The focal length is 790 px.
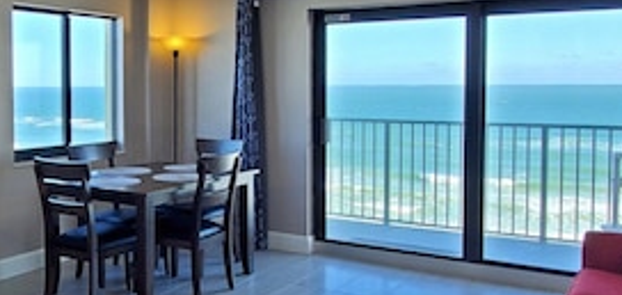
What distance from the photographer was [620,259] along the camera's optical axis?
12.5 ft

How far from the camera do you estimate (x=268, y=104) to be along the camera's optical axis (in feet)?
20.8

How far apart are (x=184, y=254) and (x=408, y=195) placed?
71.3 inches

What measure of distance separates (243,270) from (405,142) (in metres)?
1.64

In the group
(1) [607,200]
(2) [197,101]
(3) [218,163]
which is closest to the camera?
(3) [218,163]

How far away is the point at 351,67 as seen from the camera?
20.3ft

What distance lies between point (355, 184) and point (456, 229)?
871 millimetres

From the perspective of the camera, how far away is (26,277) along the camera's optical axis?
203 inches

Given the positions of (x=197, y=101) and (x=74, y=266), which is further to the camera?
(x=197, y=101)

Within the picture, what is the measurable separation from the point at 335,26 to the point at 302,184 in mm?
1231

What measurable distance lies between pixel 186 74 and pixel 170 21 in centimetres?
46

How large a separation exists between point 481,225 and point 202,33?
8.88 feet

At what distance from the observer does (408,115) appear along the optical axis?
6.06 metres

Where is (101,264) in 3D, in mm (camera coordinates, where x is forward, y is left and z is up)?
(5098, 1397, -775)

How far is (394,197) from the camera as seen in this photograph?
20.9 feet

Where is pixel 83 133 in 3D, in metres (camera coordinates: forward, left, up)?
(5.92, 1.75, 0.11)

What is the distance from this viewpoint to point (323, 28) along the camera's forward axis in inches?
245

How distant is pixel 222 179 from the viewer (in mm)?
4911

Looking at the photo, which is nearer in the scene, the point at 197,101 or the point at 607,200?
the point at 607,200

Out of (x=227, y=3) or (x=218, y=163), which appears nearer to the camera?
(x=218, y=163)

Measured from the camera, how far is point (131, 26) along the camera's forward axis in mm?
6271

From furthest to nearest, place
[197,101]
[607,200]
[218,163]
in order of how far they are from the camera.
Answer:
[197,101], [607,200], [218,163]

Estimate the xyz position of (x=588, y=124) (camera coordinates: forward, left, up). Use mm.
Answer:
(5509, -1811, 136)
